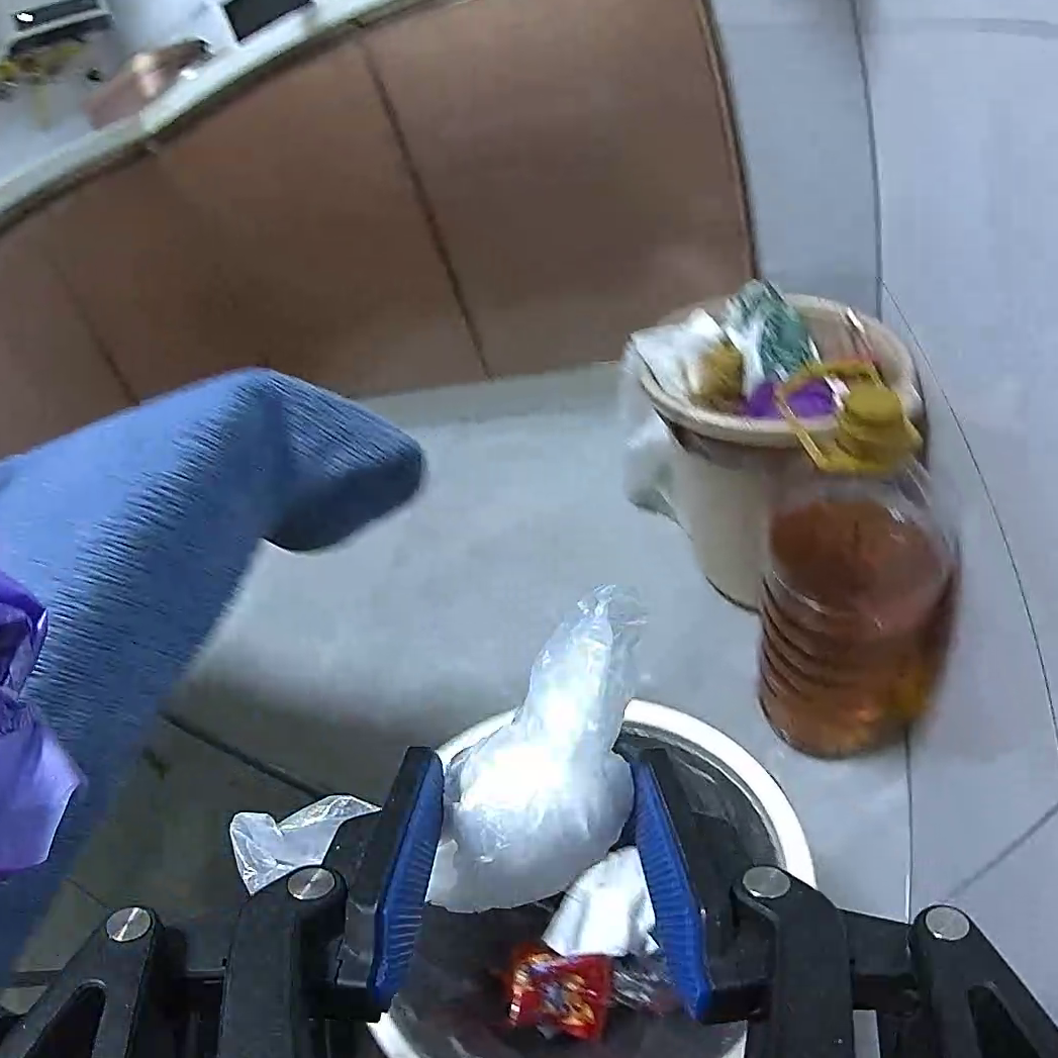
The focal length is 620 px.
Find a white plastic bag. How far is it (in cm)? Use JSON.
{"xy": [535, 805], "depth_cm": 10.6}
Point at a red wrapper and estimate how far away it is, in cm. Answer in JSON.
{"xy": [557, 992], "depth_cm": 37.3}
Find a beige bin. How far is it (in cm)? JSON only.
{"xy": [726, 459], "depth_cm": 51.4}
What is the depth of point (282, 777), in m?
0.704
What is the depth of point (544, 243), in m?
0.799
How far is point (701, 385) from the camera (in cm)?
56.4
